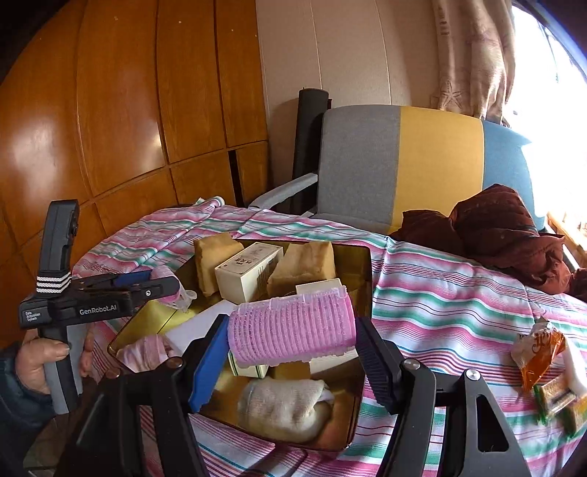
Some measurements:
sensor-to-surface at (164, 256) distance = 46.7cm
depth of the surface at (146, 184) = 77.7cm
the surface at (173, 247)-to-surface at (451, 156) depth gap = 17.0cm
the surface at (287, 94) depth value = 114.6cm
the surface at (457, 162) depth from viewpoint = 65.9cm
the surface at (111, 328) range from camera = 27.3cm
